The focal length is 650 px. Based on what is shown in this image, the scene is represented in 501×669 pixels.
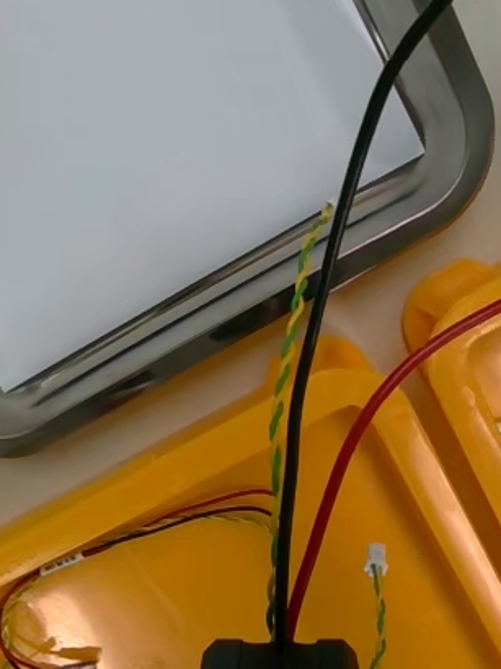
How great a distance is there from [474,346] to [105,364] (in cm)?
16.4

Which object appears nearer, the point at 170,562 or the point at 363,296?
the point at 363,296

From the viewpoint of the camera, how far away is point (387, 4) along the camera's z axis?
0.237 m

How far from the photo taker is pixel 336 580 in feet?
1.062

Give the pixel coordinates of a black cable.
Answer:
(394, 69)

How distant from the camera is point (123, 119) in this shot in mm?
261

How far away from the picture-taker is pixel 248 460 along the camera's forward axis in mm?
305

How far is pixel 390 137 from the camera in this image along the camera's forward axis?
262 millimetres

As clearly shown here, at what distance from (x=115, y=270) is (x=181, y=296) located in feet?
0.099

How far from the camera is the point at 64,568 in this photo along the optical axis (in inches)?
12.57

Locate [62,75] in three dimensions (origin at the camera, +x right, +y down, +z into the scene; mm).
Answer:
(-73, -101, 256)

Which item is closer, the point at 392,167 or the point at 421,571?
the point at 392,167

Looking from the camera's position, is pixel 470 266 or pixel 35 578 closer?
pixel 470 266

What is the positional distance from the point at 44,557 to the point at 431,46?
0.772 ft

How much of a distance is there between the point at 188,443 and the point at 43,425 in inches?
2.83

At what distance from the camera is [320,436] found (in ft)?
0.991

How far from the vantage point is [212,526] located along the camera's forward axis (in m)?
0.314

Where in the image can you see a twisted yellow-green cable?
(297, 315)

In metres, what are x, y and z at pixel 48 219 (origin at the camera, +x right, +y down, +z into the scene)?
(-0.084, -0.048, 0.272)

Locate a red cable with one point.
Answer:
[436,343]
